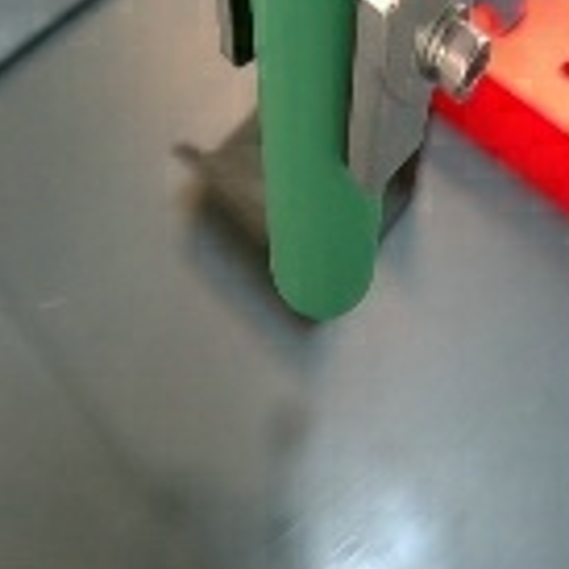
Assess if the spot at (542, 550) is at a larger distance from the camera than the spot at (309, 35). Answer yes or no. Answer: yes
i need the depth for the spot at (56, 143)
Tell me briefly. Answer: Along the camera's viewing axis, the spot at (56, 143) is 46.1 centimeters out.
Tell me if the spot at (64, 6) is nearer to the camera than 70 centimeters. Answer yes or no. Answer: yes
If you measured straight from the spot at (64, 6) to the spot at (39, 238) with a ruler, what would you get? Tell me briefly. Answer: The distance from the spot at (64, 6) to the spot at (39, 238) is 16.9 centimeters.
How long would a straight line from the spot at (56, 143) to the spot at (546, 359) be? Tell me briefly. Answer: The distance from the spot at (56, 143) to the spot at (546, 359) is 34.5 centimeters.
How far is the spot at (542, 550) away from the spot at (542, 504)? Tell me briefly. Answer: The spot at (542, 550) and the spot at (542, 504) sit about 1.8 centimeters from each other.
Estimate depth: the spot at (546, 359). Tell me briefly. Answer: The distance from the camera to the spot at (546, 359) is 38.3 centimeters.
